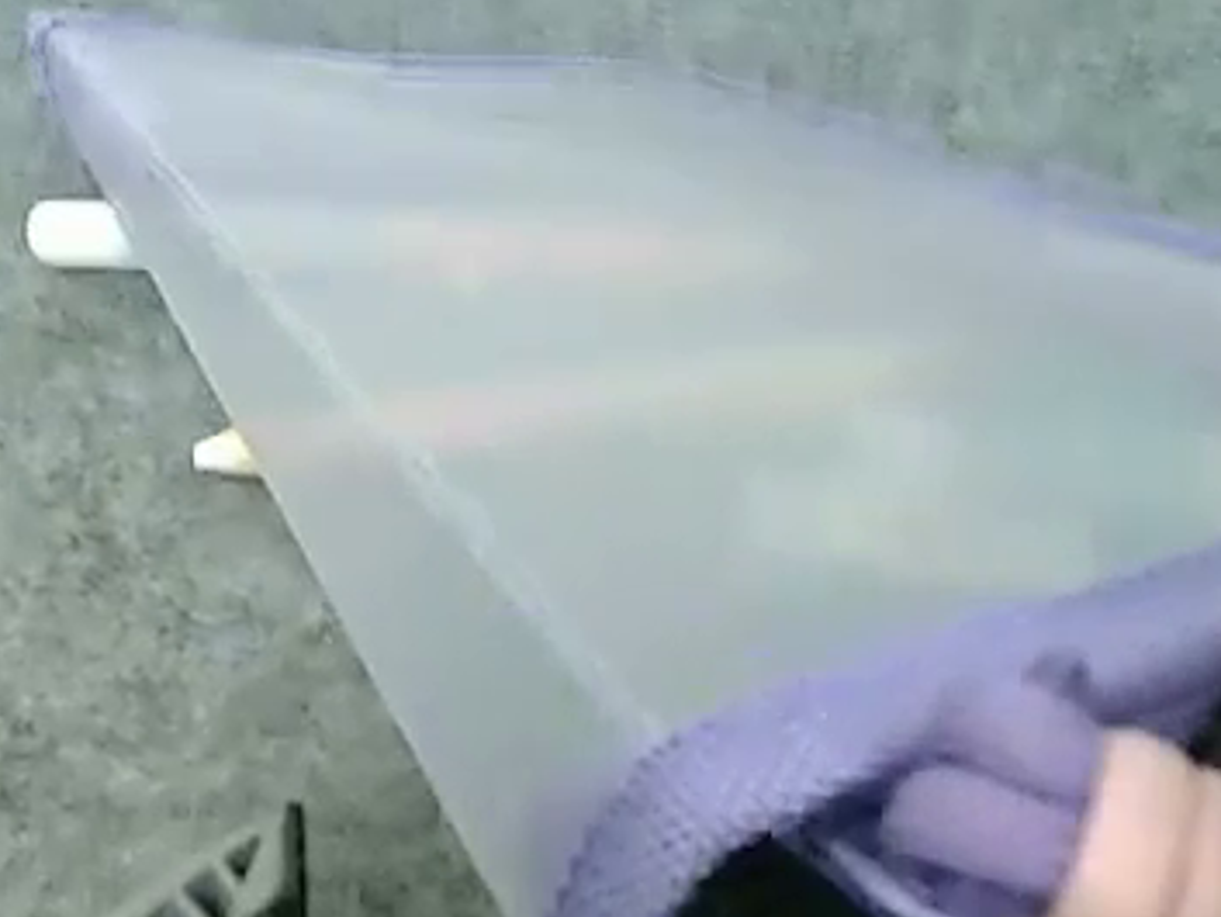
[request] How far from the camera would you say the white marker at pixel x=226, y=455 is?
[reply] approximately 9.9 inches
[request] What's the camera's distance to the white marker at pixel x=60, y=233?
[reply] approximately 10.8 inches
